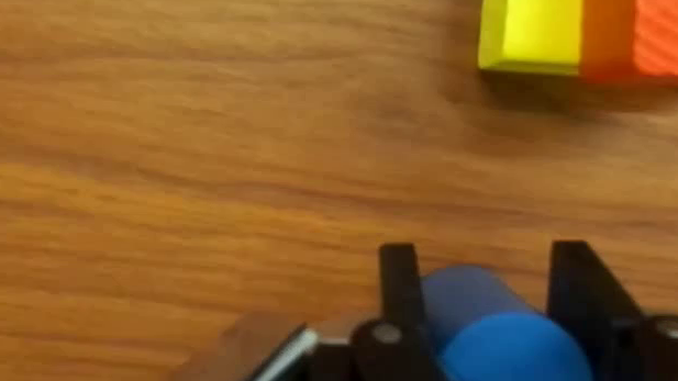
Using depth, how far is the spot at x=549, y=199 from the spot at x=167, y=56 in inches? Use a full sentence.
The Euclidean distance from the spot at x=549, y=199 to the spot at x=167, y=56 measures 4.1 inches.
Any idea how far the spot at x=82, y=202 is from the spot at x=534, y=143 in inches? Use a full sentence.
The estimated distance from the spot at x=534, y=143 to the spot at x=82, y=202 is 4.6 inches.
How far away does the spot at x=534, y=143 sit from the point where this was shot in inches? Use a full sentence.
The spot at x=534, y=143 sits 8.2 inches from the camera.
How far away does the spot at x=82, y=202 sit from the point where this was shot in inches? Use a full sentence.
Measured from the camera, the spot at x=82, y=202 is 8.2 inches away.
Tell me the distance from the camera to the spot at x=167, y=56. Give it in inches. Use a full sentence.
From the viewpoint of this photo, the spot at x=167, y=56 is 8.1 inches away.
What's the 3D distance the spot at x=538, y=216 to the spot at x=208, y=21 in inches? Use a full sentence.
The segment joining the spot at x=538, y=216 and the spot at x=208, y=21 has a length of 3.9 inches.
